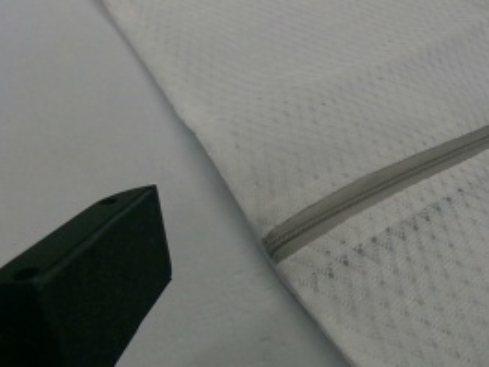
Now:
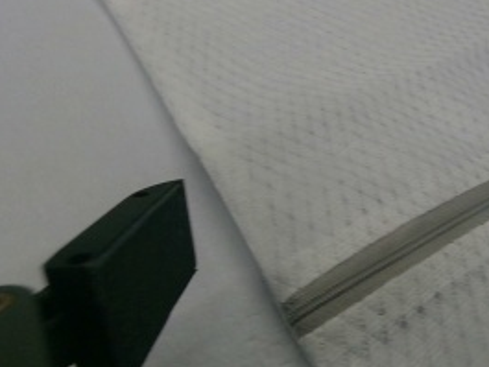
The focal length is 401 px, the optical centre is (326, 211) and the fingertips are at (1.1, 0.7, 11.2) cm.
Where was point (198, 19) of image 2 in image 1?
[193, 30]
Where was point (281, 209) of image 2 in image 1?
[261, 169]
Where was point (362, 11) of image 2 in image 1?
[332, 22]
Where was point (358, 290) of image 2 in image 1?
[324, 225]
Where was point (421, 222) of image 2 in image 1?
[376, 176]
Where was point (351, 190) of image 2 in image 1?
[318, 154]
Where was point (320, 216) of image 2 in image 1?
[293, 173]
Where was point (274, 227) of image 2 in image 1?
[255, 182]
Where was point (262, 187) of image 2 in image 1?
[246, 153]
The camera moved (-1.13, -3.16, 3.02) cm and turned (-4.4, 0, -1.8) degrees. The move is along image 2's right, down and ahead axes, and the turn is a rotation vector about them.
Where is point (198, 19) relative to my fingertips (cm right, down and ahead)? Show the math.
In image 1: (193, 30)
Lens distortion: small
Without the rotation = (193, 30) rotated by (4.4, 0, 1.8) degrees = (194, -13)
Shift in y = -13 − 19 = -32 px
Pixels from centre = -13 − 211 = -224 px
Depth = (focal length × move down − pixels from centre × move ahead) / shift = (401 × (-3.16) − (-224) × 3.02) / (-32) = (-1267.16 − (-676.48)) / (-32) = -590.68 / (-32) = 18.5 cm
Right of the camera = (x − centre x) × depth / focal length = (198 − 326) × 18.5 / 401 = -5.9 cm
Down from the camera = (y − centre y) × depth / focal length = (19 − 211) × 18.5 / 401 = -8.9 cm
From the fingertips = (right, down, depth) − fingertips = (-5.9, -8.9, 18.5) − (1.1, 0.7, 11.2) = (-7.0, -9.6, 7.3) cm
Between the fingers? no
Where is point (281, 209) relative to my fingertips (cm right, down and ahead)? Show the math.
In image 1: (261, 169)
Lens distortion: small
Without the rotation = (261, 169) rotated by (4.4, 0, 1.8) degrees = (262, 136)
Shift in y = 136 − 209 = -73 px
Pixels from centre = 136 − 211 = -75 px
Depth = (focal length × move down − pixels from centre × move ahead) / shift = (401 × (-3.16) − (-75) × 3.02) / (-73) = (-1267.16 − (-226.5)) / (-73) = -1040.66 / (-73) = 14.3 cm
Right of the camera = (x − centre x) × depth / focal length = (281 − 326) × 14.3 / 401 = -1.6 cm
Down from the camera = (y − centre y) × depth / focal length = (209 − 211) × 14.3 / 401 = -0.1 cm
From the fingertips = (right, down, depth) − fingertips = (-1.6, -0.1, 14.3) − (1.1, 0.7, 11.2) = (-2.7, -0.8, 3.1) cm
Between the fingers? no
